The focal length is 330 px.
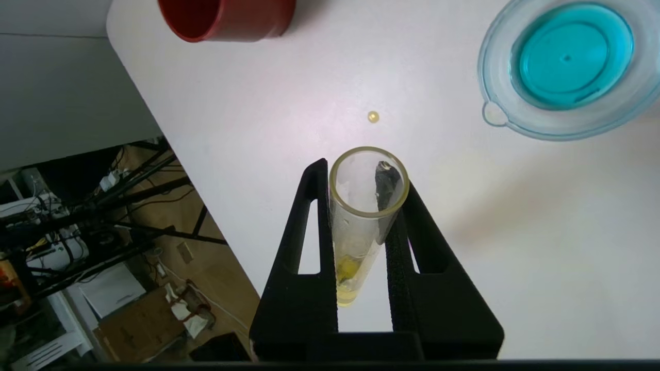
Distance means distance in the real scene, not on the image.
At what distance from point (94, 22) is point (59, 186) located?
131.5 cm

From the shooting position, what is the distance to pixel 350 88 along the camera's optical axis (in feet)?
0.98

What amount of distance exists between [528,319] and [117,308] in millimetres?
2547

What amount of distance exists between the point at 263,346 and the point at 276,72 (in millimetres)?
308

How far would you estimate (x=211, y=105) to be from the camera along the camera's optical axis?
1.326 feet

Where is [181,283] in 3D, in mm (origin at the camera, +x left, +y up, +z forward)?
(982, -676, 2233)

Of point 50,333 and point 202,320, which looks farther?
point 50,333

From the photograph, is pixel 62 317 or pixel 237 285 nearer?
pixel 237 285

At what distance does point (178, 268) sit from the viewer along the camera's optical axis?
2.22m

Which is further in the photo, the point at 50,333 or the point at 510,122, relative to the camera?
the point at 50,333

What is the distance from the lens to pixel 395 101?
0.28m

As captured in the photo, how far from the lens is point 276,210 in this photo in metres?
0.40

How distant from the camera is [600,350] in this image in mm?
249

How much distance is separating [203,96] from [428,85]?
27.6 centimetres

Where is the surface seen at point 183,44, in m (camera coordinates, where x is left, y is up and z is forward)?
(0.173, 0.167, 0.399)

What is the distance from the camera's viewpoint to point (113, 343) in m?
1.91

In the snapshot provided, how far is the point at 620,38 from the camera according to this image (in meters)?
0.19
